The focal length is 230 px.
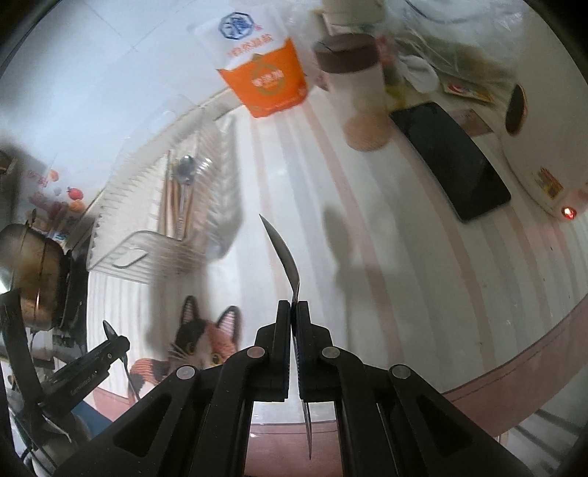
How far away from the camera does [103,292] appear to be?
352mm

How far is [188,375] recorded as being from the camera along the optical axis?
6.1 cm

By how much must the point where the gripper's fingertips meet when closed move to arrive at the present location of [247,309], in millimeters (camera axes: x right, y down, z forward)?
(-46, 23, 87)

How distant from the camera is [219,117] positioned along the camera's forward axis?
1.191 feet

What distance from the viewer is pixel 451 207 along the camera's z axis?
0.170 m

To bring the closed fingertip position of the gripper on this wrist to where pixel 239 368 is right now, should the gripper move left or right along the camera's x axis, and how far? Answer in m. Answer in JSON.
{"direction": "left", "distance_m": 0.019}

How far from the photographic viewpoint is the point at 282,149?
0.270 meters

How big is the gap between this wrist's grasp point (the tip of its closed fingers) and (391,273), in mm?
96

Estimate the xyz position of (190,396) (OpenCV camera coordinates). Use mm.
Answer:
(-32, 46, 54)

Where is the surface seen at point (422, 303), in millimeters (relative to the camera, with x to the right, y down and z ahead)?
(105, 44, 158)

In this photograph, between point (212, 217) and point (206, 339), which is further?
point (212, 217)

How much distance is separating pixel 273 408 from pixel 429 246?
202mm

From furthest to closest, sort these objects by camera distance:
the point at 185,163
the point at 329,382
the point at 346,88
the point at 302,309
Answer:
the point at 185,163, the point at 346,88, the point at 302,309, the point at 329,382

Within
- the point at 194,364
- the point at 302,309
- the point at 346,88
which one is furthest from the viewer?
the point at 194,364

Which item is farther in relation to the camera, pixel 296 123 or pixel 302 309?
pixel 296 123

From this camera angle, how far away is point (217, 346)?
21.2 cm

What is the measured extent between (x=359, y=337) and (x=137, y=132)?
52.1 centimetres

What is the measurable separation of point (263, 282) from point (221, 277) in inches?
2.13

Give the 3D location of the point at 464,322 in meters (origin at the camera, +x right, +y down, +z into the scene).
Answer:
(0.139, 0.060, 0.138)

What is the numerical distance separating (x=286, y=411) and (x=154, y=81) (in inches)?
20.17

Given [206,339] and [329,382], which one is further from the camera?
[206,339]

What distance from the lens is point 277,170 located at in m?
0.260

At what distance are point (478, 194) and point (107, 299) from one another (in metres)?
0.601

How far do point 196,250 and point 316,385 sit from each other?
0.627ft

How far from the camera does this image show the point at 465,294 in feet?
0.476

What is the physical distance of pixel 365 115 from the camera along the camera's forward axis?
7.04 inches

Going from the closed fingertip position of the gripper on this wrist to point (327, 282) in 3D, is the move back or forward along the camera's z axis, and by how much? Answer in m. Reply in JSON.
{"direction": "forward", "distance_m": 0.066}
